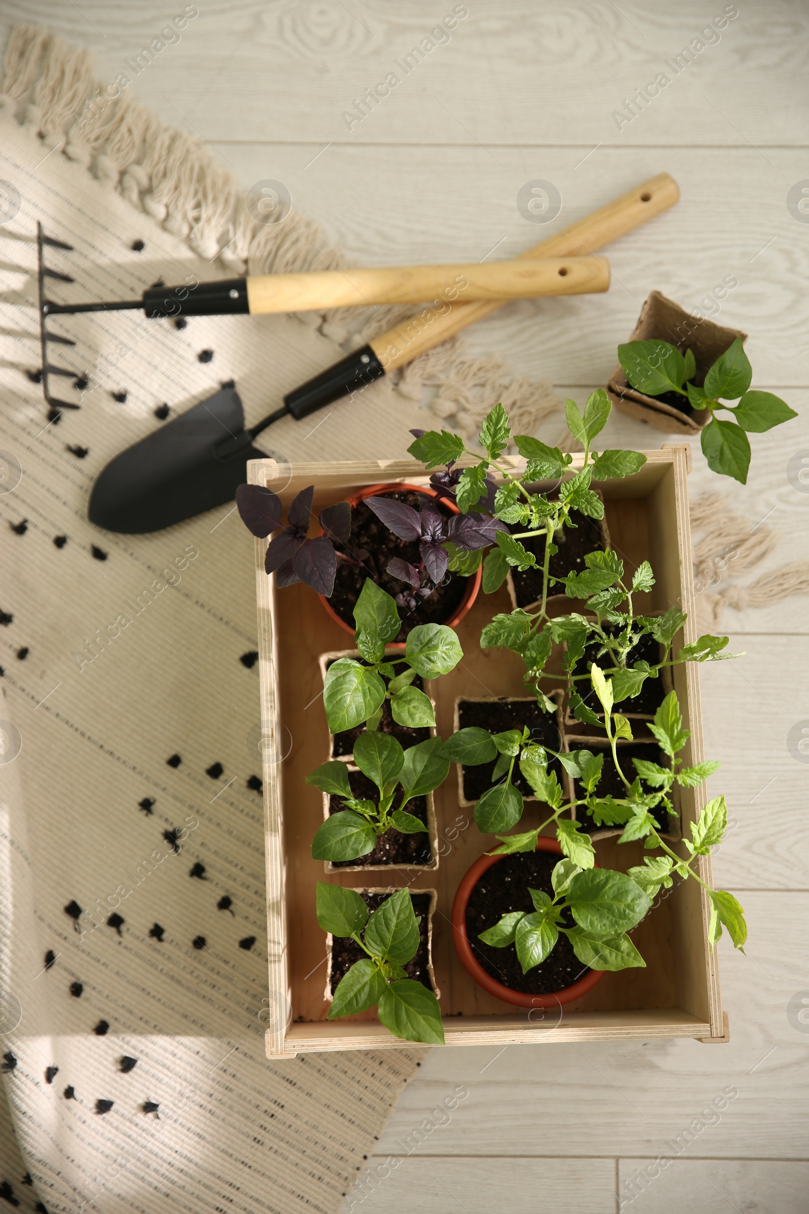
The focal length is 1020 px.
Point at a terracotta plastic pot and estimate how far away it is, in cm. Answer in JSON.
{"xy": [476, 964], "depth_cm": 69.9}
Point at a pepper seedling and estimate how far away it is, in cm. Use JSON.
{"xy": [712, 396], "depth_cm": 67.7}
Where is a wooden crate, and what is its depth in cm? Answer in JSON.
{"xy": [461, 840], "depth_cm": 75.7}
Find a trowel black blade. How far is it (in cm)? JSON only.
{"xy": [174, 470], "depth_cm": 84.9}
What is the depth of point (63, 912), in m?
0.828
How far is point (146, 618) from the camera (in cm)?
85.0
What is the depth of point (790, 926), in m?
0.837
